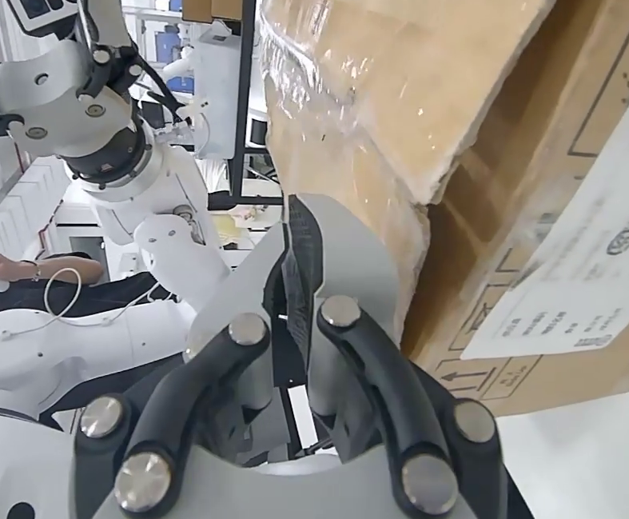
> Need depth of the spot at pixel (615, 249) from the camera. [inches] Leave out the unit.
5.0
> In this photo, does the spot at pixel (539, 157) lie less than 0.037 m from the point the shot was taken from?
No
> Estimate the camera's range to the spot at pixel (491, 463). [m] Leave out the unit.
0.067
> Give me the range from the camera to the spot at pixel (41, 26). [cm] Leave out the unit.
24.1
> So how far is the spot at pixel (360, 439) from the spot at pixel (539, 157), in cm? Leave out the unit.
7.6
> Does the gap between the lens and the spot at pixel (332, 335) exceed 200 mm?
No
